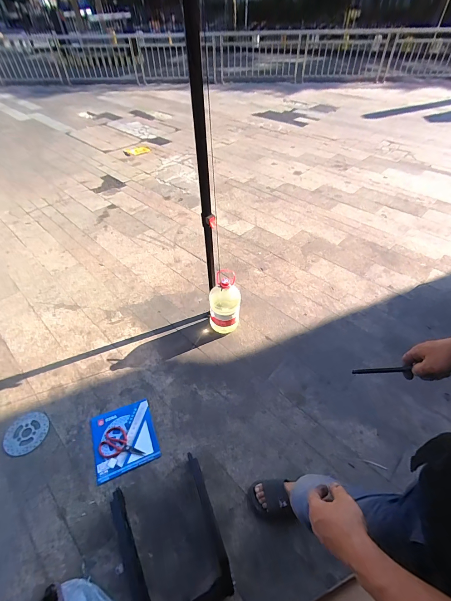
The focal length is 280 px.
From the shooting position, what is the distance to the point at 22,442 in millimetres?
1126

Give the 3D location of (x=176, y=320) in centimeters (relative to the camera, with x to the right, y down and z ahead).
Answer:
(-27.0, 10.8, 154.8)

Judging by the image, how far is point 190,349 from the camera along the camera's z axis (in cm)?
142.3

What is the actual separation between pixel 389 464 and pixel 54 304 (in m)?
1.77

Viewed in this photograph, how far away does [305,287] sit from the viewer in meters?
1.70

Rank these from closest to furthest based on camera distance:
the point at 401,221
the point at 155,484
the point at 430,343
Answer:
the point at 430,343 < the point at 155,484 < the point at 401,221

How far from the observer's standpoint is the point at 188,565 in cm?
87.8

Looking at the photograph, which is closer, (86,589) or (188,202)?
(86,589)

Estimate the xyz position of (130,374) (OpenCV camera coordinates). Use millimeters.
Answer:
(-448, 348, 1334)

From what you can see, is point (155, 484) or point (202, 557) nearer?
point (202, 557)

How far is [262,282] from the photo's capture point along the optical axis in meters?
1.75

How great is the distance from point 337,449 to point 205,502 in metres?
0.53

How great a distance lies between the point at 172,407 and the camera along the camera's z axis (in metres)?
1.24

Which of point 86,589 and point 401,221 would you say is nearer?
point 86,589

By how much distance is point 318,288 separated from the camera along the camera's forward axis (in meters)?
1.69

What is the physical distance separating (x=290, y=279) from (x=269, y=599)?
4.557 ft

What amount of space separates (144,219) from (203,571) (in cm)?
202.8

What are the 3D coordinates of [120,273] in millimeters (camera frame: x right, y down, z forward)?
(-656, -169, 1772)

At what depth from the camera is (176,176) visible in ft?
8.68

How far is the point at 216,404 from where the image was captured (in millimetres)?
1234

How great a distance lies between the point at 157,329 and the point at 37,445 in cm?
68.5

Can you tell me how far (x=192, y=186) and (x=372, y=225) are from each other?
4.998ft

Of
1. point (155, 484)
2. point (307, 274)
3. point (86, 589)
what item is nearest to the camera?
point (86, 589)
